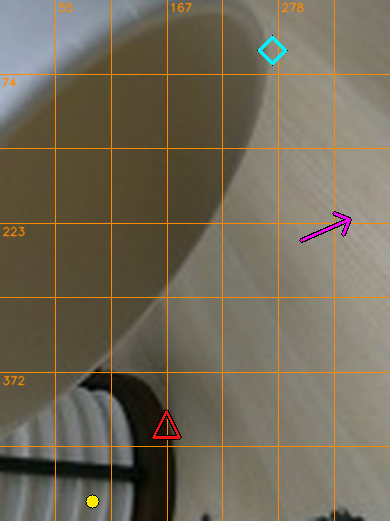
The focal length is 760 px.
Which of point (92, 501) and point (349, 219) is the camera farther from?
point (92, 501)
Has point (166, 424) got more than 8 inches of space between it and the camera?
yes
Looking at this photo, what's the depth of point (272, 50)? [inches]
approx. 12.3 inches
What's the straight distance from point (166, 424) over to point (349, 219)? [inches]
approx. 4.9 inches
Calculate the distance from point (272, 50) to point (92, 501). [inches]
approx. 7.6 inches
